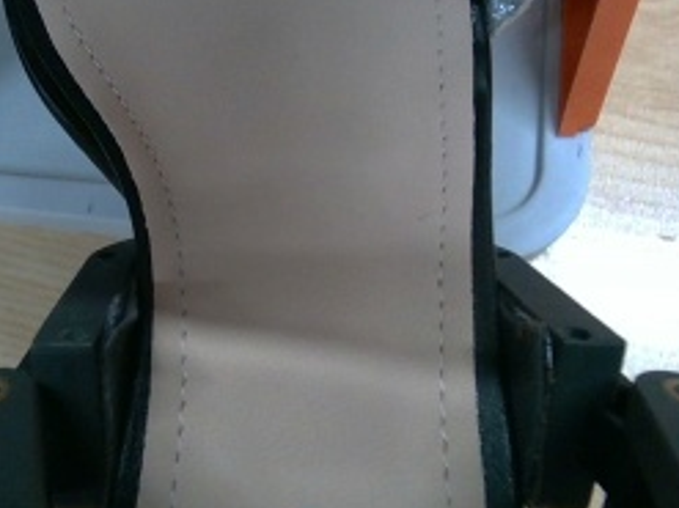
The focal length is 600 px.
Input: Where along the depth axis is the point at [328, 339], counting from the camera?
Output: 76 mm
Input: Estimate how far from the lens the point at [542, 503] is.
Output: 78 mm
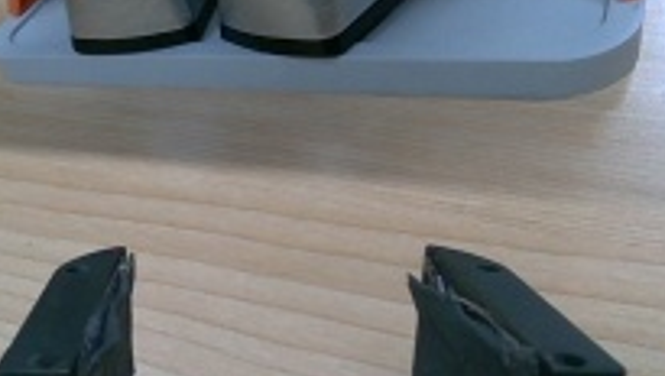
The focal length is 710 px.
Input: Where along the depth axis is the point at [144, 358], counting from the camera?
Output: 166 mm
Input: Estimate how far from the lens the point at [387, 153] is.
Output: 208 mm
